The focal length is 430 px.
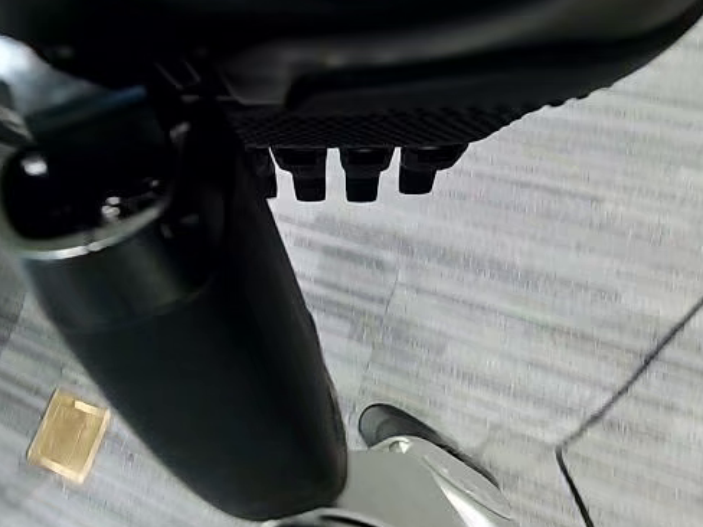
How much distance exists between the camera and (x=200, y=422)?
0.194 ft

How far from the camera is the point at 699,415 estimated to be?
544 millimetres

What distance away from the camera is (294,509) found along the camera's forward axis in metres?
0.076

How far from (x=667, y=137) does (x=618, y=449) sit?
0.441 m

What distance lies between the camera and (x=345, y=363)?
0.630 metres

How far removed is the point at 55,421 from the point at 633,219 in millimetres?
926

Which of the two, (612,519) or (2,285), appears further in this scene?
(2,285)

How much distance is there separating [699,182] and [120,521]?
3.133 ft

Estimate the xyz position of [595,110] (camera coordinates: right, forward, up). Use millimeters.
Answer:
(364, 678, 228)

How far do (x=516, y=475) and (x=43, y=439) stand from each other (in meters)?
0.716

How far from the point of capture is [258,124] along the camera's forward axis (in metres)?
0.068

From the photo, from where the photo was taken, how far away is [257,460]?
66mm

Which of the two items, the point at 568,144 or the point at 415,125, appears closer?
the point at 415,125

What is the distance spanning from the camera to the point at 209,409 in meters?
0.058

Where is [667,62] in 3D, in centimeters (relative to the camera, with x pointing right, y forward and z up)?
(47.1, 68.1, 29.9)

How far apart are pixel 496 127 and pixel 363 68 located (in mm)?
35

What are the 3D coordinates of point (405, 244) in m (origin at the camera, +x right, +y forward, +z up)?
(0.082, 0.669, 0.029)

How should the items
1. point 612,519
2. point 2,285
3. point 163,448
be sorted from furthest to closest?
point 2,285, point 612,519, point 163,448

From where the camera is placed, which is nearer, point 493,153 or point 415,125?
point 415,125

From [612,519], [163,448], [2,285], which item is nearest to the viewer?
[163,448]

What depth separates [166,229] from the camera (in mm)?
47

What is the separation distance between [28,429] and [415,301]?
664 millimetres

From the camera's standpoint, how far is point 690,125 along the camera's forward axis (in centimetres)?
64.5
